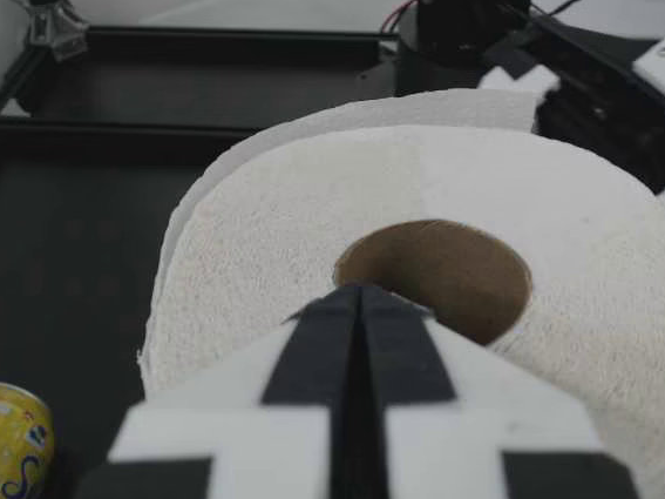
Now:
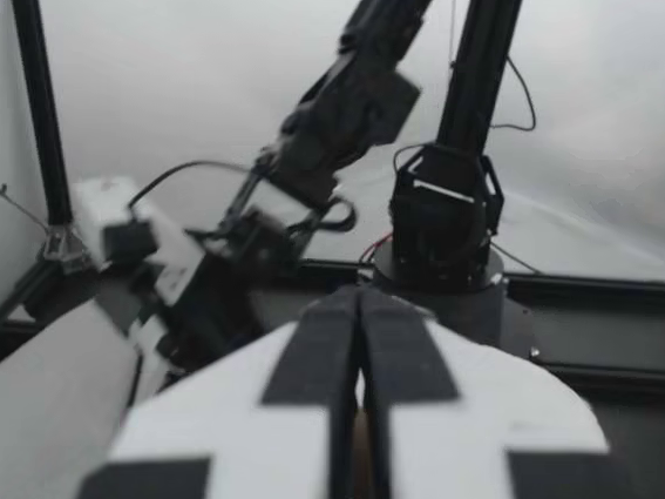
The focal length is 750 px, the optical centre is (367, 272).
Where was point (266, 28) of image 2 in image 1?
out of view
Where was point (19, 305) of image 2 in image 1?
[10, 100]
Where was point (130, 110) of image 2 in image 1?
out of view
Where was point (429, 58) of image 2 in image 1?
out of view
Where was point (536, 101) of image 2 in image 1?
out of view
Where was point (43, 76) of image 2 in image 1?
out of view
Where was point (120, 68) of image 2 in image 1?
out of view
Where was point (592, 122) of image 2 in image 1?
out of view
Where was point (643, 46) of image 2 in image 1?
out of view
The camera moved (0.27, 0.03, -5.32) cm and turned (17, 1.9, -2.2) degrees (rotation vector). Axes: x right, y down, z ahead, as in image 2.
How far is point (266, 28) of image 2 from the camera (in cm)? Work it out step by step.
In image 1: out of view, so can't triangulate
Depth by eye ≈ 72.0 cm
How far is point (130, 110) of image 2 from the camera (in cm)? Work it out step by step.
In image 1: out of view, so can't triangulate
Depth by eye ≈ 75.7 cm
